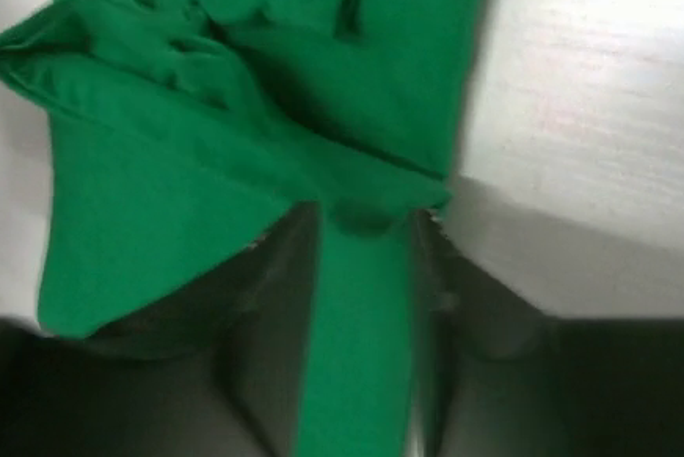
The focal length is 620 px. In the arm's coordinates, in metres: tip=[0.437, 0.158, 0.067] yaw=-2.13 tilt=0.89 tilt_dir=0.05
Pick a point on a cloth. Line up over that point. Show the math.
Cloth: pixel (248, 51)
Where the gripper would land: (466, 180)
Error right in the picture ≈ -0.089 m
Error up in the picture ≈ 0.037 m
Picture right, in the arm's axes = (cos(yaw), sin(yaw)) = (cos(-2.13), sin(-2.13)) = (-0.531, -0.848)
Picture up, in the arm's axes = (-sin(yaw), cos(yaw)) = (0.848, -0.531)
Move = error right × picture right + error up × picture up = -0.089 × (-0.531, -0.848) + 0.037 × (0.848, -0.531) = (0.079, 0.056) m
Goal = tip + move = (0.437, 0.158) + (0.079, 0.056) = (0.516, 0.214) m
Length of the move = √(0.079² + 0.056²) = 0.097 m
Lined up already (within 0.02 m)? 0.097 ≥ 0.02, so no
